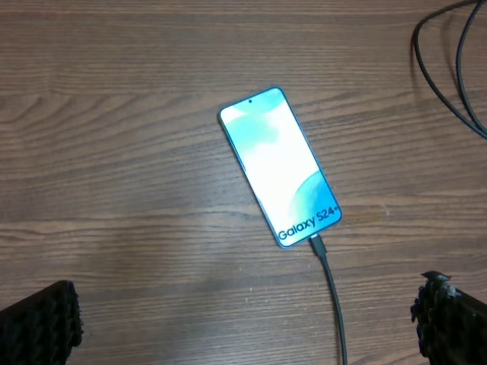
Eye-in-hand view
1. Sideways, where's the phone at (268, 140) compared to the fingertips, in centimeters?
3.1 to the right
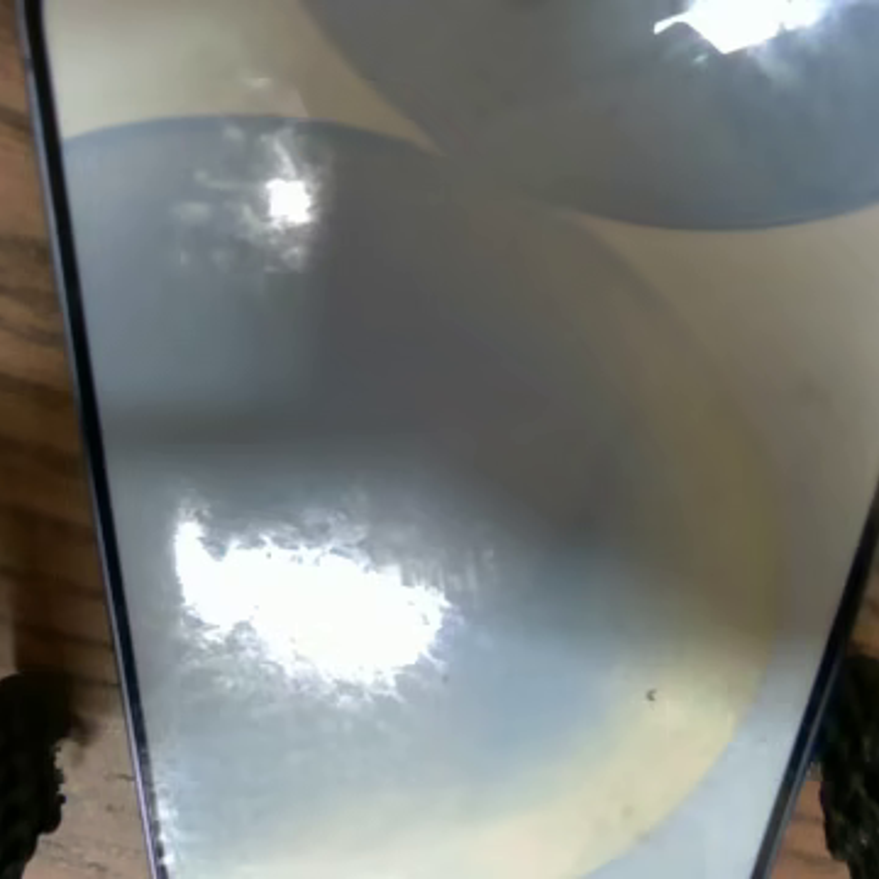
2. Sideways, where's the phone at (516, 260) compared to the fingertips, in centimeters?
1.0 to the right
